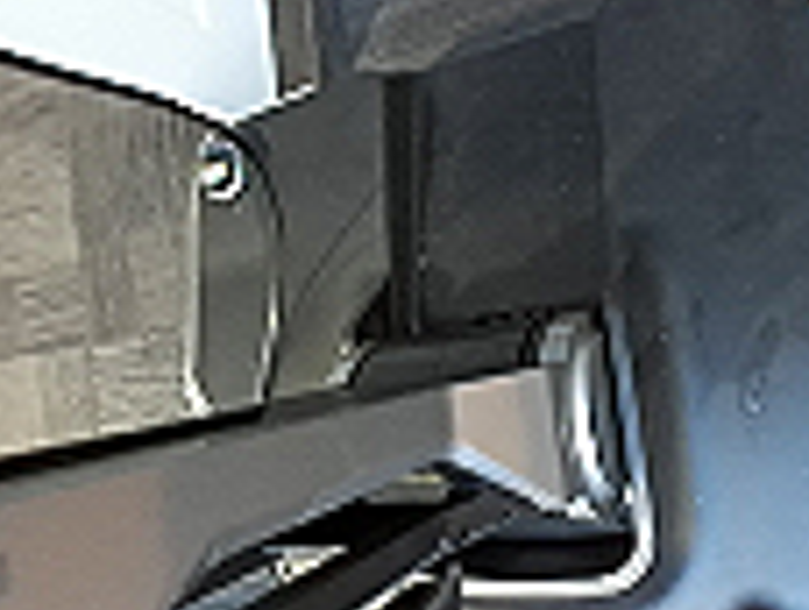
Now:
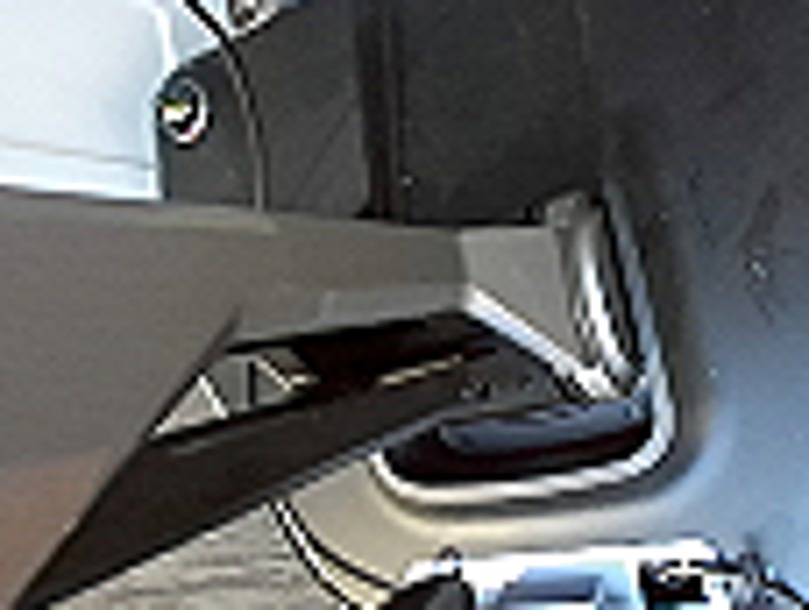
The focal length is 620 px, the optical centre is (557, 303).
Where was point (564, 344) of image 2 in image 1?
[547, 485]
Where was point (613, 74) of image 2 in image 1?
[628, 189]
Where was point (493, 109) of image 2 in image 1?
[512, 202]
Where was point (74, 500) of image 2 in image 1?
out of view
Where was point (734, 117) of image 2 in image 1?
[741, 247]
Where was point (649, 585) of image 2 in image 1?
out of view
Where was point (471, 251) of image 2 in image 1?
[461, 404]
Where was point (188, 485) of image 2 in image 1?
out of view
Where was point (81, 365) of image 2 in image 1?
out of view
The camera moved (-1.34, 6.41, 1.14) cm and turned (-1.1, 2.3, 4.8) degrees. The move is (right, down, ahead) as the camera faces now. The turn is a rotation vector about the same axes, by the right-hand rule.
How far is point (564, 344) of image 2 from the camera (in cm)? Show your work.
Same point in image 1: (547, 485)
Lens distortion: small
Without the rotation = (547, 485) rotated by (1.1, -2.3, -4.8) degrees = (537, 474)
Shift in y = 474 − 344 = 130 px
Pixels from centre = 474 − 303 = 171 px
Depth = (focal length × move down − pixels from centre × move ahead) ÷ shift = (620 × 6.41 − 171 × 1.14) ÷ 130 = (3974.2 − 194.94) ÷ 130 = 3779.26 ÷ 130 = 29.1 cm
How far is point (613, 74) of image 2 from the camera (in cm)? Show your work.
Same point in image 1: (628, 189)
Lens distortion: small
Without the rotation = (628, 189) rotated by (1.1, -2.3, -4.8) degrees = (593, 173)
Shift in y = 173 − 74 = 99 px
Pixels from centre = 173 − 303 = -130 px
Depth = (focal length × move down − pixels from centre × move ahead) ÷ shift = (620 × 6.41 − (-130) × 1.14) ÷ 99 = (3974.2 − (-148.2)) ÷ 99 = 4122.4 ÷ 99 = 41.6 cm
